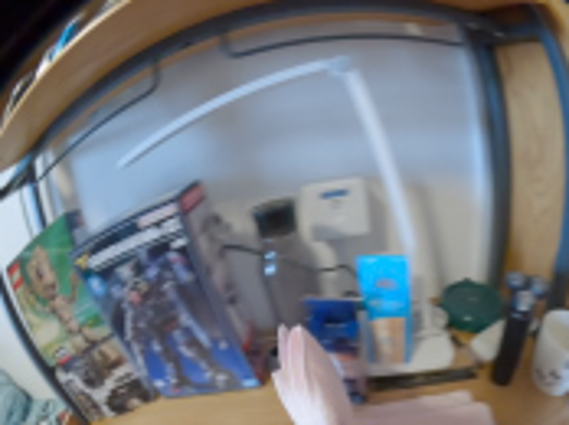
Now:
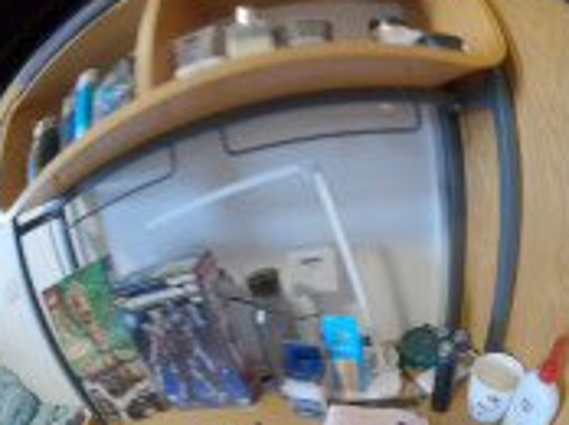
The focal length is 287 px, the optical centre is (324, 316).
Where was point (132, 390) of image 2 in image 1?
[110, 378]
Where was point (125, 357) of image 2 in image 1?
[98, 337]
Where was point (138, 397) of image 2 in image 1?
[118, 386]
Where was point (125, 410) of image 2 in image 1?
[106, 403]
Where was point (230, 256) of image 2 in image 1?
[227, 196]
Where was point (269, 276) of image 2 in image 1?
[283, 206]
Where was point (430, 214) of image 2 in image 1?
[469, 148]
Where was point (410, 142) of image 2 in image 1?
[443, 67]
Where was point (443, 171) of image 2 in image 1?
[482, 102]
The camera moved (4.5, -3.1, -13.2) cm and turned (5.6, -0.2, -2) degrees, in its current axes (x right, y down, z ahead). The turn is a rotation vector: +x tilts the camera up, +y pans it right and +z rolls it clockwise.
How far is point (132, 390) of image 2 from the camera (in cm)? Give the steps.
Match in image 1: (110, 378)
Lens distortion: too large to triangulate
Depth: about 50.9 cm
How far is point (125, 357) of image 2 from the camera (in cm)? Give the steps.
Match in image 1: (98, 337)
Lens distortion: too large to triangulate
Depth: about 48.3 cm
